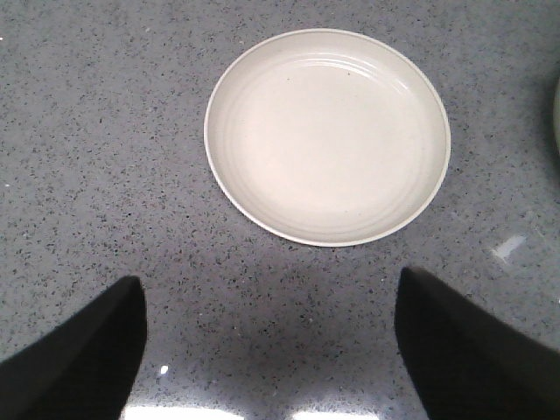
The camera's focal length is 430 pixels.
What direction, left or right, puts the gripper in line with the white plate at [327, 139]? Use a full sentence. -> Horizontally, the white plate at [327, 139] is offset from the gripper to the right.
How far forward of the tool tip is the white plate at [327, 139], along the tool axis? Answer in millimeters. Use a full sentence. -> Along the tool axis, the white plate at [327, 139] sits beyond the tool tip by 254mm.
